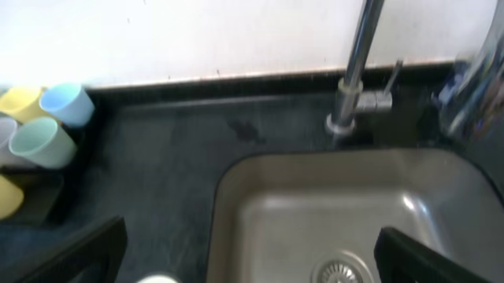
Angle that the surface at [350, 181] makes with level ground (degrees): 83
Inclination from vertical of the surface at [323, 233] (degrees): 89
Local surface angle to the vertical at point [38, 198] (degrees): 88
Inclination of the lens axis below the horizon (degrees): 56
